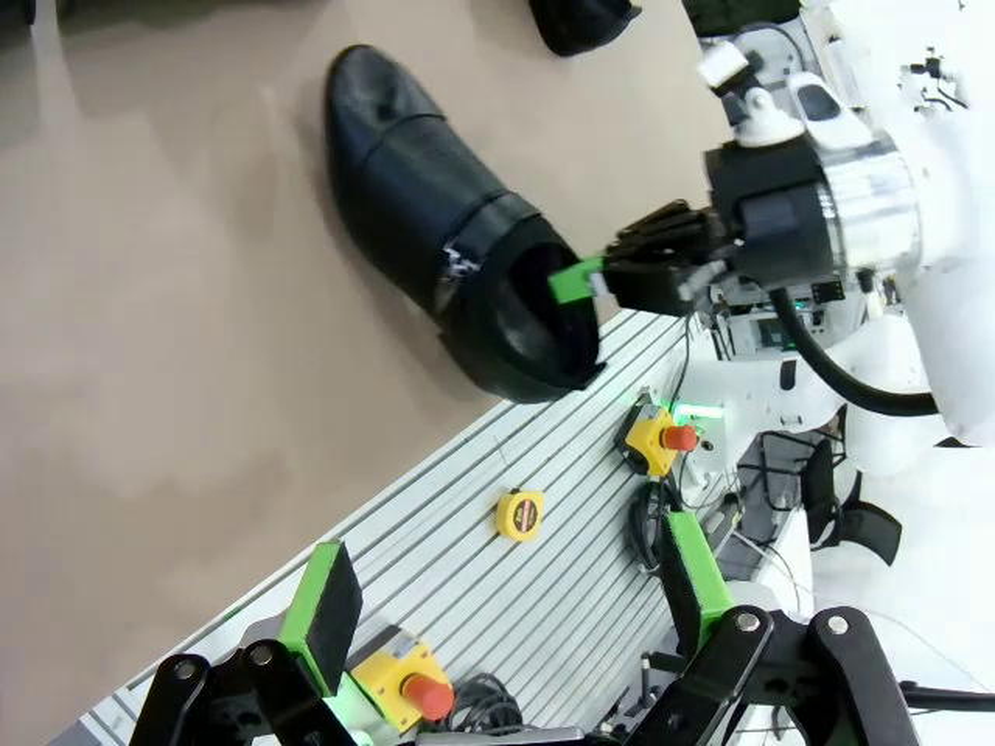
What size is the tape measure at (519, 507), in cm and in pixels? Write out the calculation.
Physical span ≈ 6.1 cm
Edge pixels: (519, 490), (519, 541)
Span in pixels = 541 - 490 = 51 px
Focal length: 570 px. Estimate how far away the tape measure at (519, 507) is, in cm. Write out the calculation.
Distance = focal length · physical span / span in pixels = 570 · 6.1 / 51 = 68.2 cm
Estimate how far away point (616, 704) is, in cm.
82.1
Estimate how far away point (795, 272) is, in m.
0.29
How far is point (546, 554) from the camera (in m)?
0.71
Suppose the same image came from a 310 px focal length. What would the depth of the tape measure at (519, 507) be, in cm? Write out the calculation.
Distance = focal length · physical span / span in pixels = 310 · 6.1 / 51 = 37.1 cm
